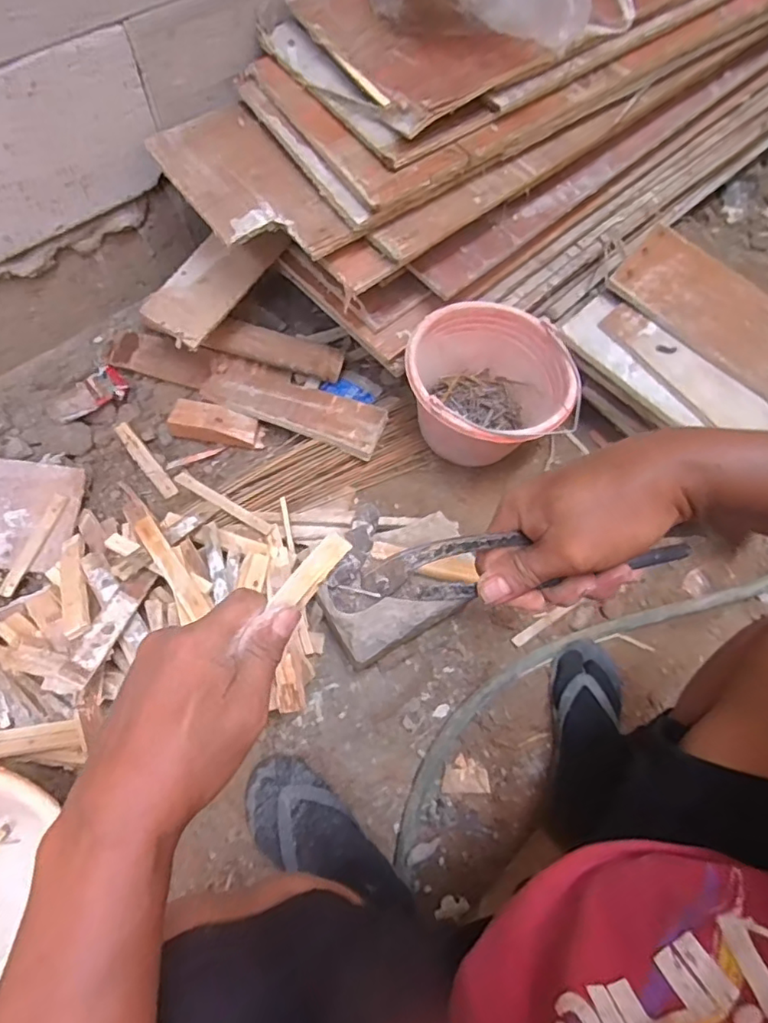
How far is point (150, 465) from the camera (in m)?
0.897
